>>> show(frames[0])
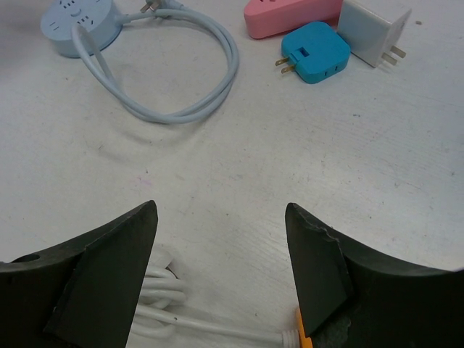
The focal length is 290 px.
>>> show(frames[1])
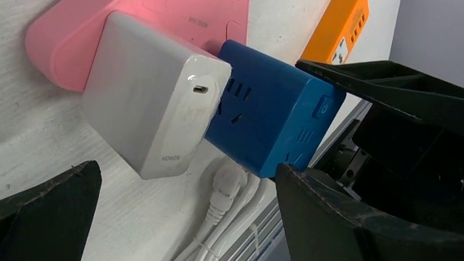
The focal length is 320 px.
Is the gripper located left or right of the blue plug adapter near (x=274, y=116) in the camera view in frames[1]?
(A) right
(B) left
B
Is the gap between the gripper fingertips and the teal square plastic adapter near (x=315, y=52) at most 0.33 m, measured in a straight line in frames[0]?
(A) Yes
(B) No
A
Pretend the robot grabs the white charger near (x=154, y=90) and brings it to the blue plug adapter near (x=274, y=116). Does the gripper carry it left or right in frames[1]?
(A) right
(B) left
A
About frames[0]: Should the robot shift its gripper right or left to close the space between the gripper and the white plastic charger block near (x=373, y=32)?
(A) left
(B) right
B
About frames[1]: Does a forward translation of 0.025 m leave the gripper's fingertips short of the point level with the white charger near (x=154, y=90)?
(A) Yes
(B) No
B
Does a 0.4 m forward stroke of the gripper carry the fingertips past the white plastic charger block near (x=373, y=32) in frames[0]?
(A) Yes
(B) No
A
